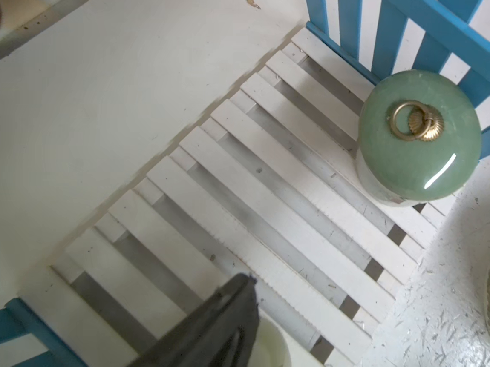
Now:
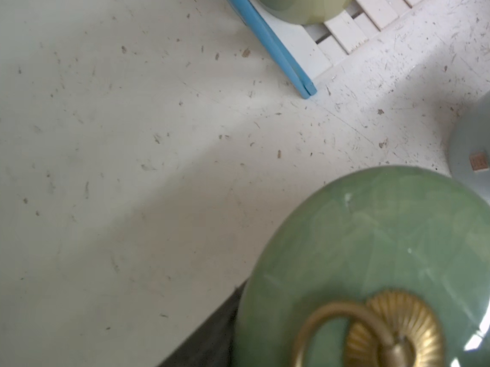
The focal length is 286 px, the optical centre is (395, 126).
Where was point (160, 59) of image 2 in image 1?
out of view
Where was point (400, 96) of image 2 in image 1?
out of view
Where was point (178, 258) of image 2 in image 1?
out of view
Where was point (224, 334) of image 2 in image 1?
on the gripper
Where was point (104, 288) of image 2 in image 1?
out of view
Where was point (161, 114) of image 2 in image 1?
out of view
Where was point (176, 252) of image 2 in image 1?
out of view
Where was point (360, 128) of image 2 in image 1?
out of view
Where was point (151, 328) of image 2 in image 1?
out of view
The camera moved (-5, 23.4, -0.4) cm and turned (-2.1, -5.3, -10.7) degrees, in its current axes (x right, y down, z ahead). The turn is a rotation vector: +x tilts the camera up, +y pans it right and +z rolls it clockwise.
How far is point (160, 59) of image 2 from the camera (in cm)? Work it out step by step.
Same point in image 1: out of view, so can't triangulate
Depth by eye ≈ 20.3 cm
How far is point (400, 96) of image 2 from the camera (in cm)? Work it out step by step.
Same point in image 1: out of view, so can't triangulate
Depth by eye ≈ 22.1 cm
